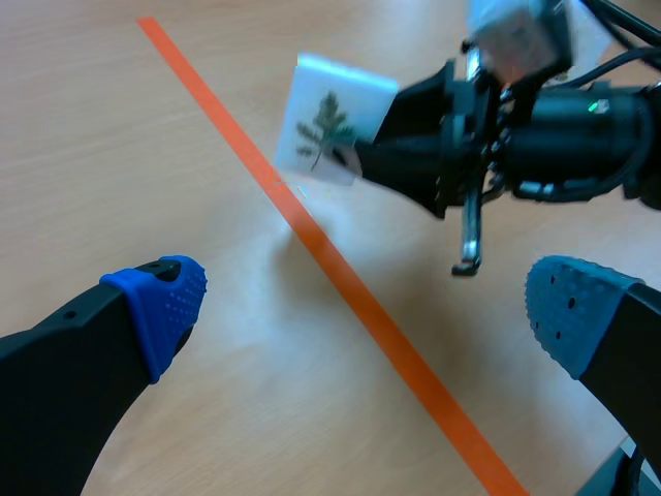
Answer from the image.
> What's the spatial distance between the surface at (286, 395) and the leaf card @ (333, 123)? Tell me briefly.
Somewhere around 16.7 cm.
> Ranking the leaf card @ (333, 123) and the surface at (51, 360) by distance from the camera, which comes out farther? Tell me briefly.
the leaf card @ (333, 123)
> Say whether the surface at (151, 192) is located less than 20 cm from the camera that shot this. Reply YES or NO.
NO
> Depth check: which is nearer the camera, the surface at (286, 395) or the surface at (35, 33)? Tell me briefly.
That's the surface at (286, 395).
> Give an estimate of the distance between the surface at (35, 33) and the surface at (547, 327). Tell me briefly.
I get 50.5 cm.
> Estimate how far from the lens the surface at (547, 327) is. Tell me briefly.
The camera is 10.3 cm from the surface at (547, 327).
